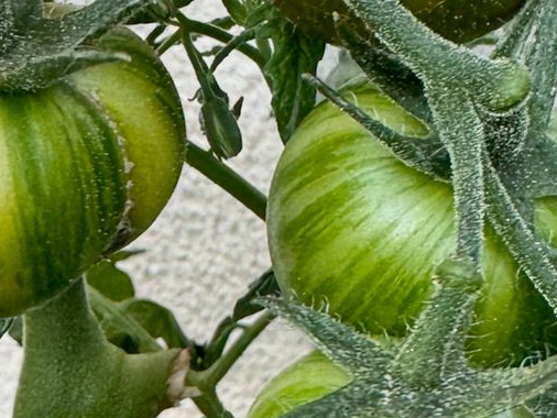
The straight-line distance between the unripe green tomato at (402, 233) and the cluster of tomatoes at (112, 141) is 35 mm.
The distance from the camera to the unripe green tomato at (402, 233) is 222 mm.
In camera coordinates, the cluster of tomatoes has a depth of 235 mm.
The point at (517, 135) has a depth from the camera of 220 mm.
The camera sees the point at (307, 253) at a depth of 230 mm.
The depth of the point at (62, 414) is 318 mm.
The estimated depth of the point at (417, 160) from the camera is 223 mm.
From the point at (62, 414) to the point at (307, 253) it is 97 mm.
